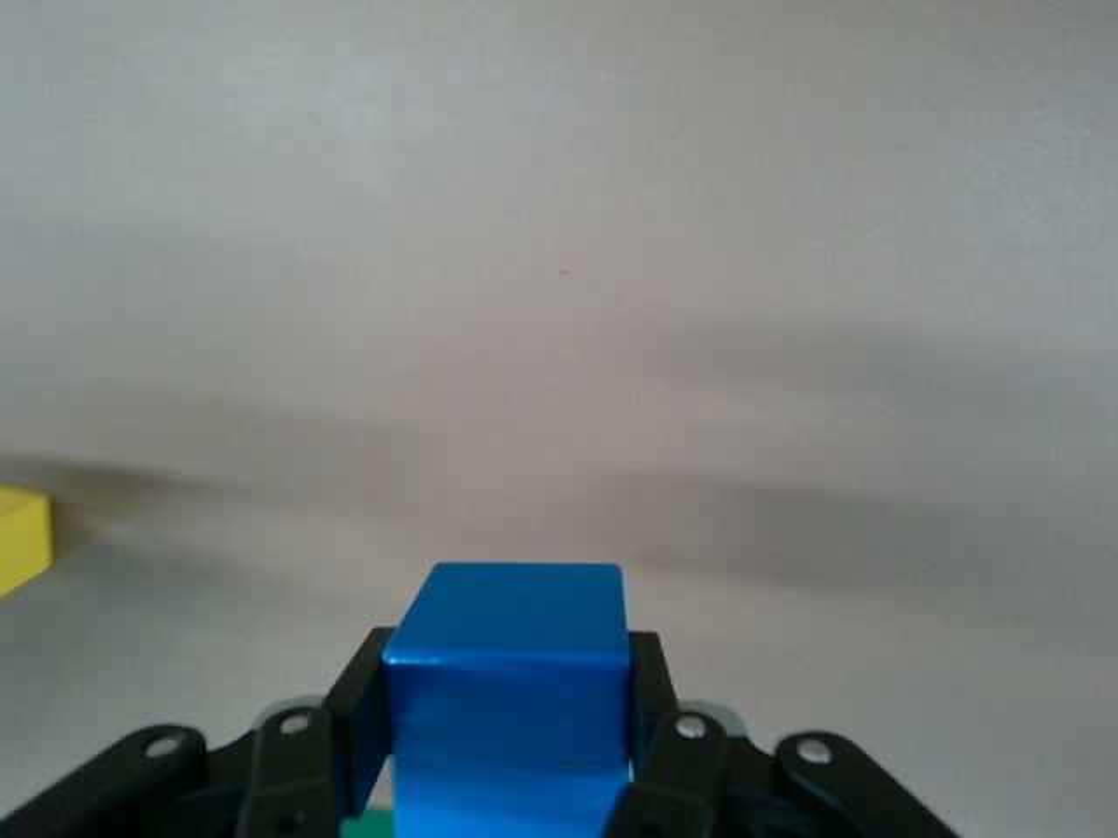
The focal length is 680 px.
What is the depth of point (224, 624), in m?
0.418
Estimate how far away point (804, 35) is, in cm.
29.1
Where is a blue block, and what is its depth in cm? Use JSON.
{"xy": [507, 659], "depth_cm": 13.3}
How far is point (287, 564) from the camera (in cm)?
40.0
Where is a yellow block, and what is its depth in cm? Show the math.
Position in the image: (25, 510)
Edges: (26, 491), (26, 580)
Span in the image = 580 − 491 = 89 px
Real span ≈ 5.2 cm
Distance from the camera = focal length × real span / span in the image = 680 × 5.2 / 89 = 39.7 cm
